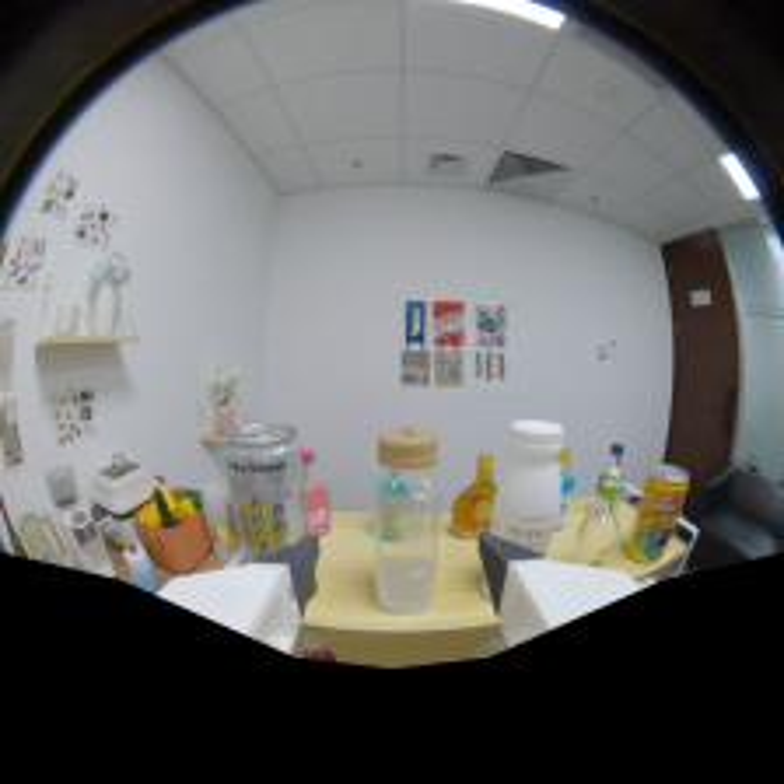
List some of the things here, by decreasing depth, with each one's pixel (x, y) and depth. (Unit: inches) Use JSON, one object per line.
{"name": "brown basket", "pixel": [183, 547], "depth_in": 21.1}
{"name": "pink bottle", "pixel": [316, 498], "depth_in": 12.0}
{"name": "amber glass bottle", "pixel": [470, 516], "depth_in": 11.8}
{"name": "clear bottle with green cap", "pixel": [600, 530], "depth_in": 7.5}
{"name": "clear bottle with tan lid", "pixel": [407, 498], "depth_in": 7.3}
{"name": "white plastic bottle", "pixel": [526, 505], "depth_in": 7.2}
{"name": "silver beverage can", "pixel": [264, 460], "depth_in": 6.9}

